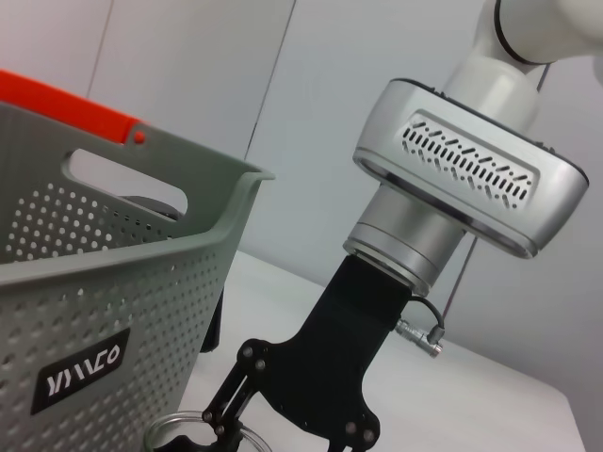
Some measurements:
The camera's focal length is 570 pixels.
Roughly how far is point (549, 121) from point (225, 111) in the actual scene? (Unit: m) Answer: 0.494 m.
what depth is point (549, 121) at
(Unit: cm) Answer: 81.6 cm.
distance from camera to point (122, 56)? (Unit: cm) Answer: 65.4 cm.
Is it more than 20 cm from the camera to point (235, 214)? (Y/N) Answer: Y.
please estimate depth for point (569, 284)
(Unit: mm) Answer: 822 mm.
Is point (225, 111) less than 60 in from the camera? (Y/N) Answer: Y.
